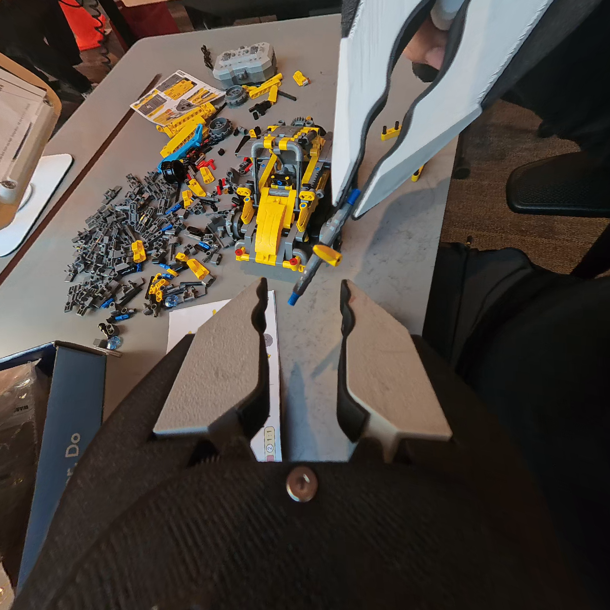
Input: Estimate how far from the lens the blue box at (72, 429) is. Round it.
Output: 23 centimeters, roughly.
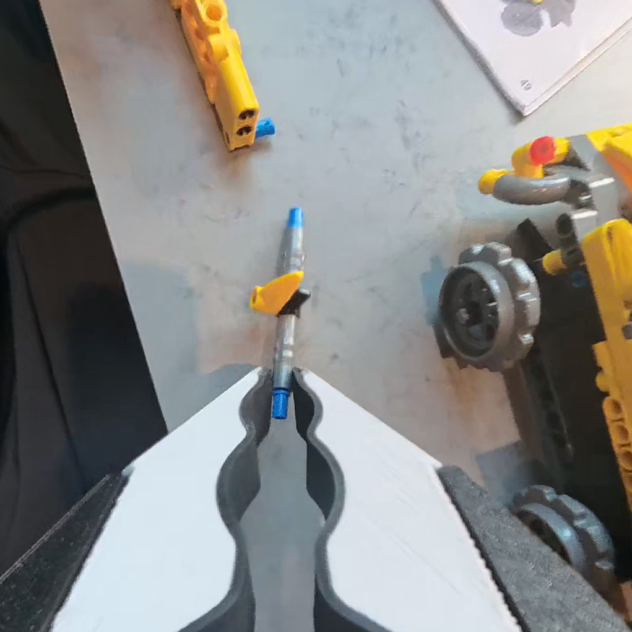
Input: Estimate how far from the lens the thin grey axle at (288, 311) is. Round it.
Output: 16 centimeters, roughly.
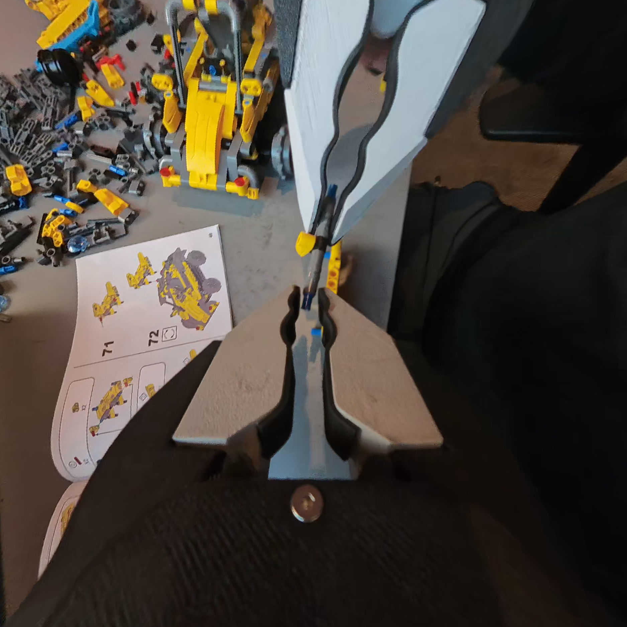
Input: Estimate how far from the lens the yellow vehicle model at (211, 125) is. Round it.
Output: 20 centimeters, roughly.
